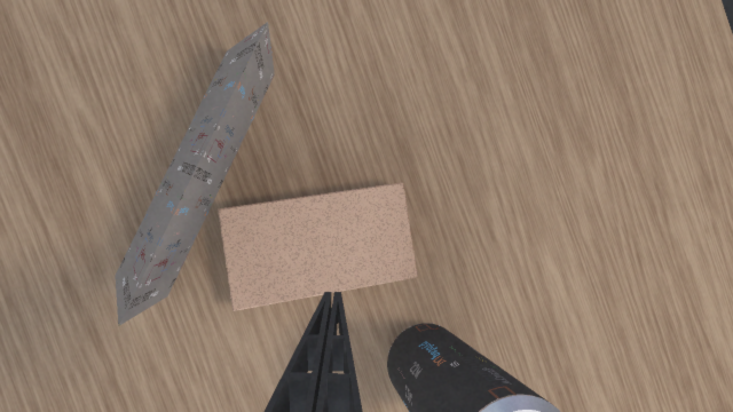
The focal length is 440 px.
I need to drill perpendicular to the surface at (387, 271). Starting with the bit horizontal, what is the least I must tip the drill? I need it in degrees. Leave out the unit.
90
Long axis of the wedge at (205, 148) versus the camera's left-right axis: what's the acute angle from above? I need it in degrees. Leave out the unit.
66
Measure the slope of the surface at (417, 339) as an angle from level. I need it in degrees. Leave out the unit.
90
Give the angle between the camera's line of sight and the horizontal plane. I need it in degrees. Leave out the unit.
80
